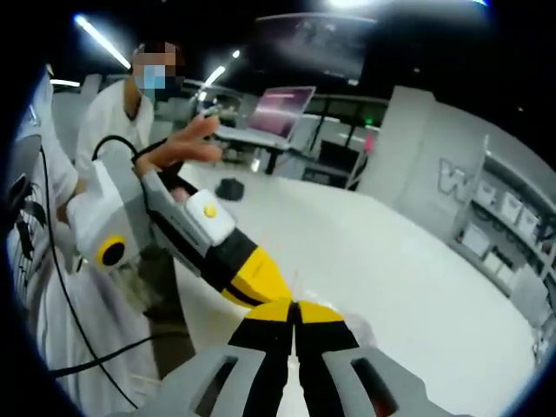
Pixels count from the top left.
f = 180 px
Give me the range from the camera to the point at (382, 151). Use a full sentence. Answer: In camera coordinates, the point at (382, 151) has a depth of 193 cm.
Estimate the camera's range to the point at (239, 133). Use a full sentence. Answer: The photo places the point at (239, 133) at a depth of 54 cm.
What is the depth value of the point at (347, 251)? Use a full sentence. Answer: From where the picture was taken, the point at (347, 251) is about 29 cm away.
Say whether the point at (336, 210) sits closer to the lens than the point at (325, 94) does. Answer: Yes.
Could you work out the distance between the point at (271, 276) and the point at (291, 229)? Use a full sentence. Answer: The actual distance between the point at (271, 276) and the point at (291, 229) is close to 21 cm.
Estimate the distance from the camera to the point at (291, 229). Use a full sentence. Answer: The range from the camera to the point at (291, 229) is 31 cm.
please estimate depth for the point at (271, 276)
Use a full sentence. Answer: The photo places the point at (271, 276) at a depth of 10 cm.
